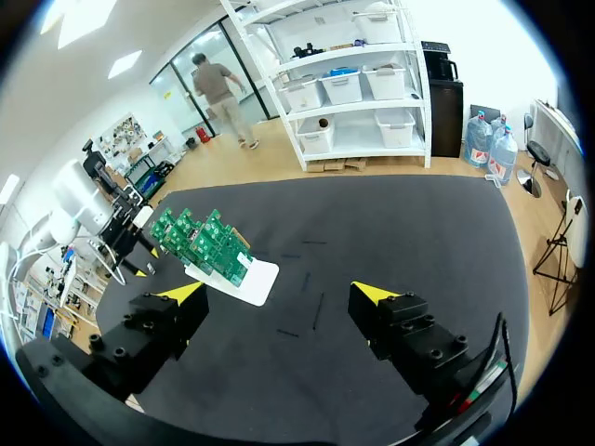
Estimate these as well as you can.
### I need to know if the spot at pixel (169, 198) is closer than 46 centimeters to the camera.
No

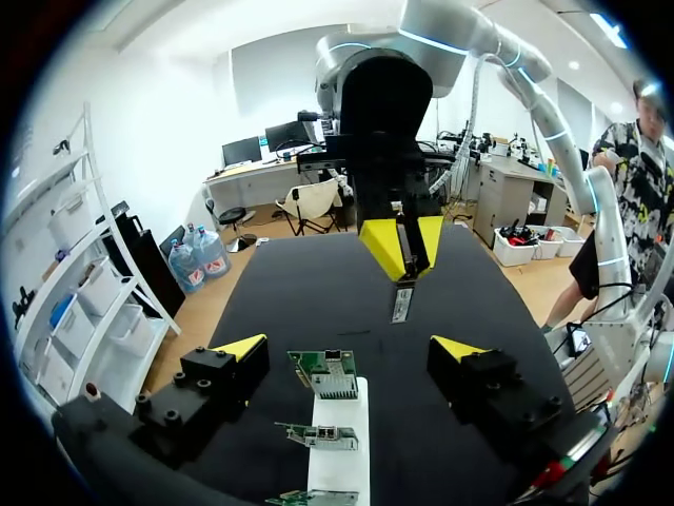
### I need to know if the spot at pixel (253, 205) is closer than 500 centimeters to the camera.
Yes

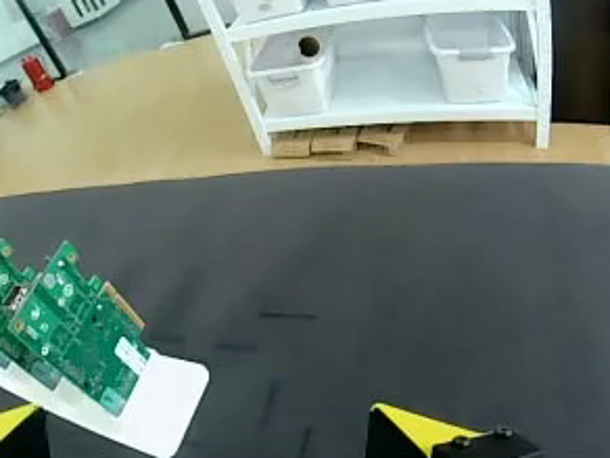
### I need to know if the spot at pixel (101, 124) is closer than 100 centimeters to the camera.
No

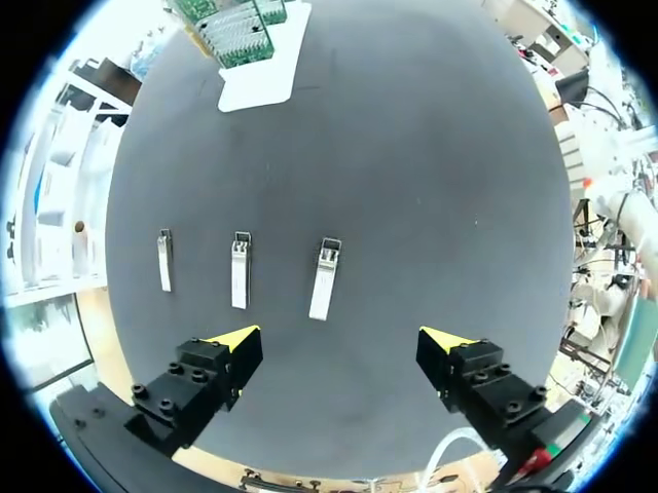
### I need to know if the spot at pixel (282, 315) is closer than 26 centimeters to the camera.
Yes

